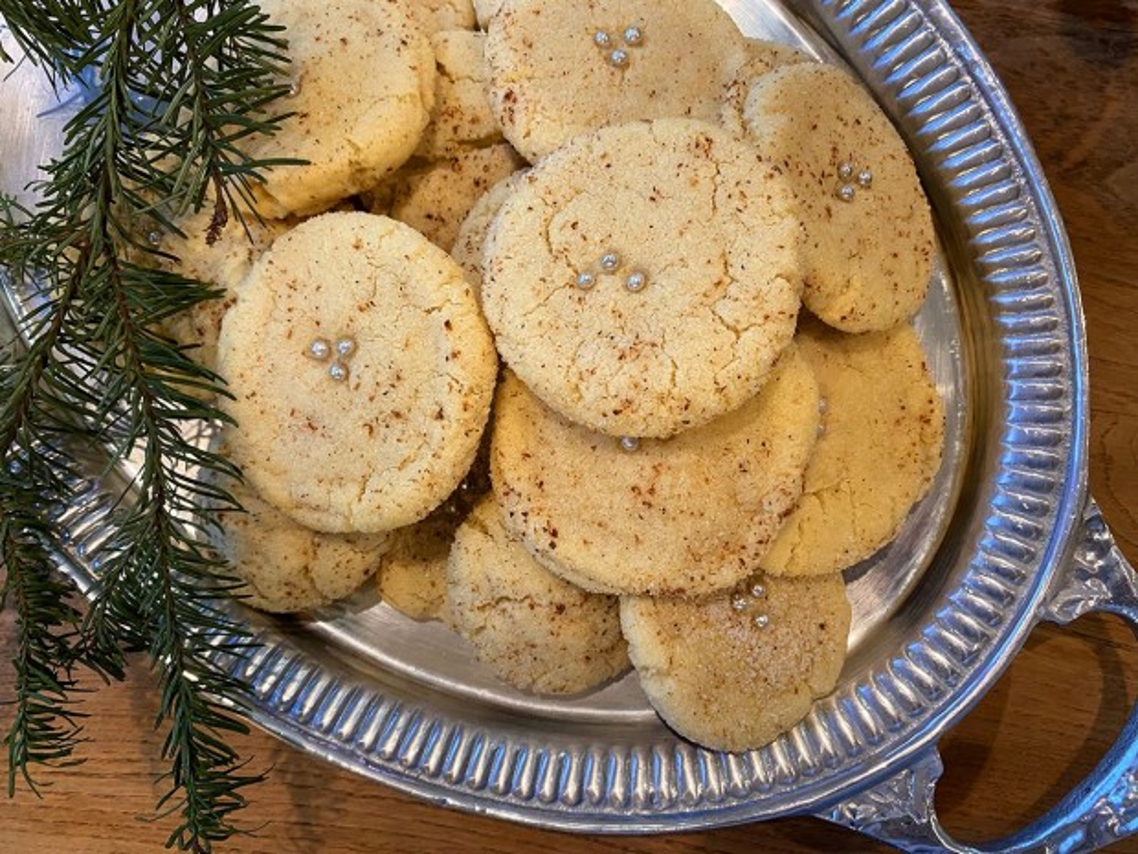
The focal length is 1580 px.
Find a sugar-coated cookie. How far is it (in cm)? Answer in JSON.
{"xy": [656, 487], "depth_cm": 38.7}
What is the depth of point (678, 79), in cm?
40.2
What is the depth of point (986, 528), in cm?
42.4
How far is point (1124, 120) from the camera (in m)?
0.466
